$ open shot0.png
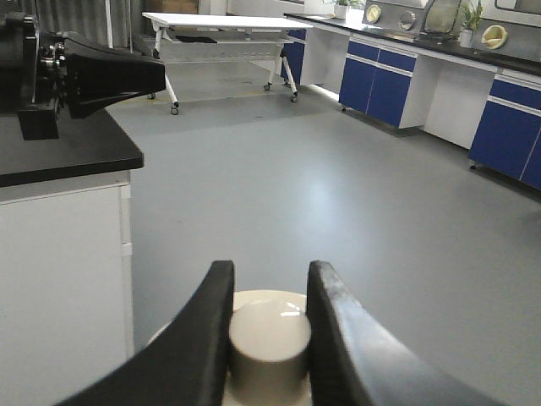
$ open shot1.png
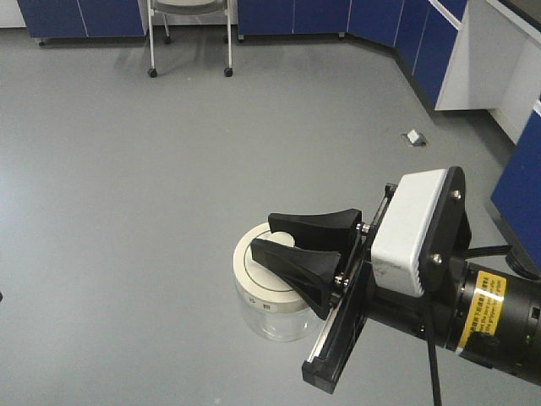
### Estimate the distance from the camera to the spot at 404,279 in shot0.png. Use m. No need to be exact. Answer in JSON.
{"value_m": 1.8}

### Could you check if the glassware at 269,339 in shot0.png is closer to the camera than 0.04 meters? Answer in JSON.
{"value": false}

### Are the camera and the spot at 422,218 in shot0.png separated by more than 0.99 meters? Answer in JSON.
{"value": true}

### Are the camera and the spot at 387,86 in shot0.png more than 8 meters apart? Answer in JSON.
{"value": false}

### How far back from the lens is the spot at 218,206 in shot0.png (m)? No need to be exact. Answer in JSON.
{"value_m": 2.3}

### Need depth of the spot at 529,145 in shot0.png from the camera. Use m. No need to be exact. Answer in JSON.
{"value_m": 2.7}

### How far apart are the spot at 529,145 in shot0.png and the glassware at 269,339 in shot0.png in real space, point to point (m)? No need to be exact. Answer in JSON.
{"value_m": 3.1}

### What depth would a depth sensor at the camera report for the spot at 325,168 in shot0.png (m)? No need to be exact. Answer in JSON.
{"value_m": 2.8}

